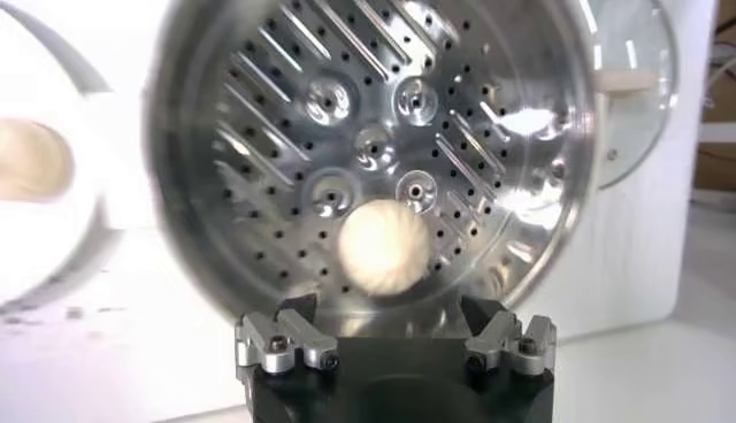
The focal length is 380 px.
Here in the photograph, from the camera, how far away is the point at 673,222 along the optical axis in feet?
2.069

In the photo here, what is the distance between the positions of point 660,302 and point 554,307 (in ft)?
0.695

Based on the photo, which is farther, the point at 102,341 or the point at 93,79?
the point at 102,341

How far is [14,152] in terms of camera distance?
383 mm

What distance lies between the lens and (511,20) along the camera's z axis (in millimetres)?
295

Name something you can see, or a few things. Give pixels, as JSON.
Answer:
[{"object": "bun", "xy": [383, 250]}]

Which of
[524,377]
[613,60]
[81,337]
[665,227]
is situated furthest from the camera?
[665,227]

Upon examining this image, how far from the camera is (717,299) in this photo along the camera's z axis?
24.49 inches

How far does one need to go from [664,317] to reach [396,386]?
2.130 feet

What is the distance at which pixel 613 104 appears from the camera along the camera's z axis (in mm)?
557

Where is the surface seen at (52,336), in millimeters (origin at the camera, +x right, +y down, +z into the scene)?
(-368, 141, 429)

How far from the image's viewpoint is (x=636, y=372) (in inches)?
18.84

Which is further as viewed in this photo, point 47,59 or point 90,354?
point 90,354

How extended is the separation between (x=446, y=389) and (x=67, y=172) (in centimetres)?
45.3

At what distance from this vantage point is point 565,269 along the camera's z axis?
59.3cm

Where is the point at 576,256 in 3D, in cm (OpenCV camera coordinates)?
(32.4, 6.9, 59.4)

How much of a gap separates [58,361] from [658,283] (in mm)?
889

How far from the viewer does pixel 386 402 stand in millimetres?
124
